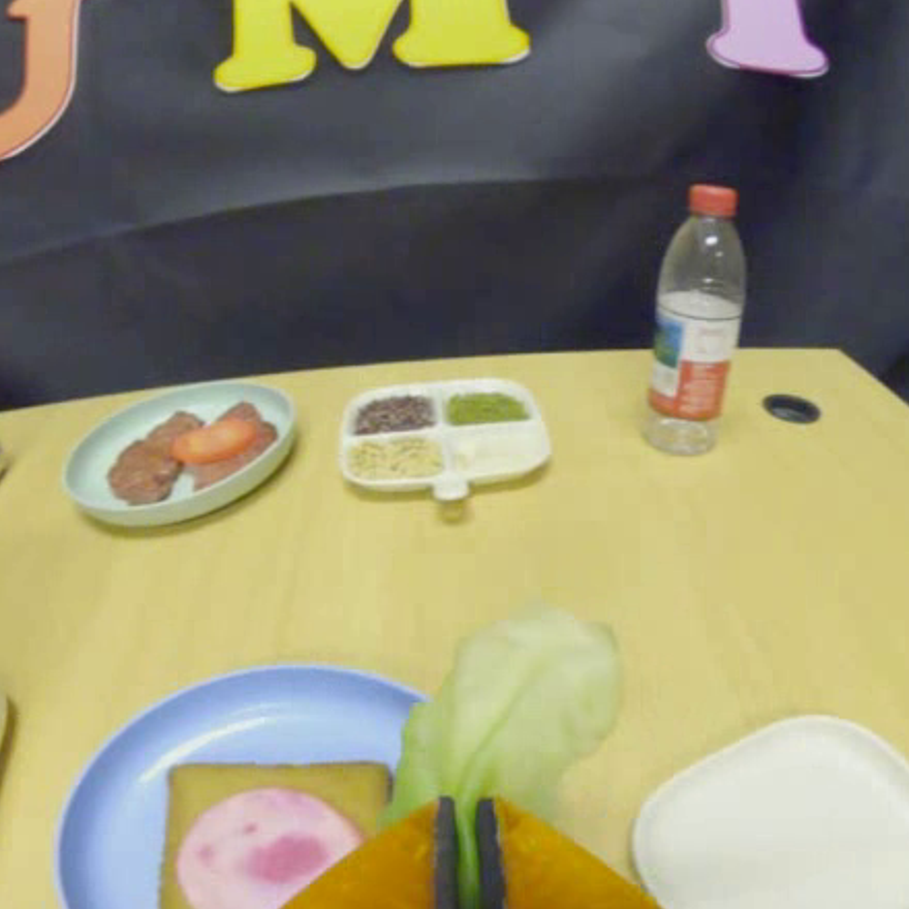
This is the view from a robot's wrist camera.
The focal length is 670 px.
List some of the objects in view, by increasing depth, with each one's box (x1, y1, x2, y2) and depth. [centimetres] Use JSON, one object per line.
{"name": "clear plastic bottle", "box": [642, 184, 746, 454], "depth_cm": 42.5}
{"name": "cooked meat piece", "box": [107, 438, 182, 504], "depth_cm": 49.3}
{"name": "light green plate", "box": [62, 382, 295, 529], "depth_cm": 50.0}
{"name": "white divided tray", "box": [339, 378, 552, 500], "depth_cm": 50.2}

